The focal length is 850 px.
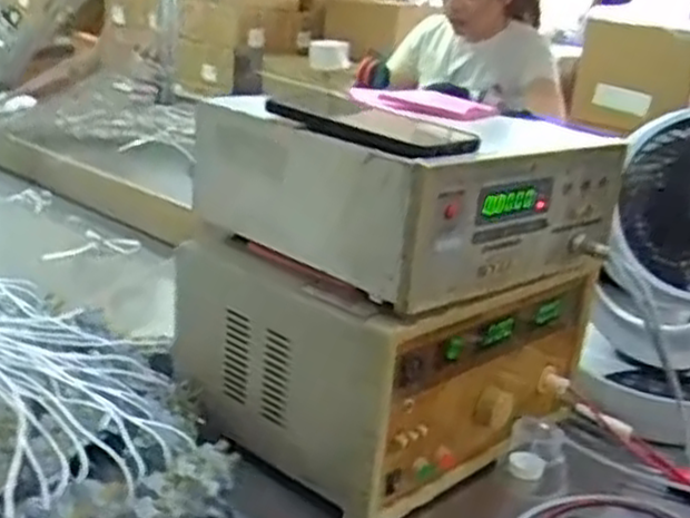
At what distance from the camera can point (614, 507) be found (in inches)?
28.11

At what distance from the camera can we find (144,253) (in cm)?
122.5

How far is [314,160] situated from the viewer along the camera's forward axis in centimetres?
63.1

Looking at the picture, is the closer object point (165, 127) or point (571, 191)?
point (571, 191)

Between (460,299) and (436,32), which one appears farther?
(436,32)

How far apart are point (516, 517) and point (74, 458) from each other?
1.215 feet

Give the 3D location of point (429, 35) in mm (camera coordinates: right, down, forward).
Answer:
(224, -593, 2276)

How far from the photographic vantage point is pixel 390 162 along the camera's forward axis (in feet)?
1.904

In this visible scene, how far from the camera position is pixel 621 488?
740mm

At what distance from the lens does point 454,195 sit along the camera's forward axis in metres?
0.595

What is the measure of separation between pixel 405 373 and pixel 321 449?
4.04 inches

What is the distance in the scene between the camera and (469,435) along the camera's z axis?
755 mm

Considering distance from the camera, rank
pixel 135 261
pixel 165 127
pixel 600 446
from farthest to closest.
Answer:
pixel 165 127, pixel 135 261, pixel 600 446

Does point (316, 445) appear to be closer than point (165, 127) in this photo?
Yes

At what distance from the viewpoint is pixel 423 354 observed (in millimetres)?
629

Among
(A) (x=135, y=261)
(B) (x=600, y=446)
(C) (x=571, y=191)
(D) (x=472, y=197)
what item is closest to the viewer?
(D) (x=472, y=197)

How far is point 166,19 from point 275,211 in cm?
205.3

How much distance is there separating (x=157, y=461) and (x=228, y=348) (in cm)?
11.4

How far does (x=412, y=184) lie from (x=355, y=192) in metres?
0.049

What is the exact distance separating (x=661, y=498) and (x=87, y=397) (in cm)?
49.8

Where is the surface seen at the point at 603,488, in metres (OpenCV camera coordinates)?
(0.228, 0.202, 0.736)

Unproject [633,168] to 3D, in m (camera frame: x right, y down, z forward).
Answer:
(0.284, -0.088, 0.833)

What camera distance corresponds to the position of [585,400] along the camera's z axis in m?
0.841
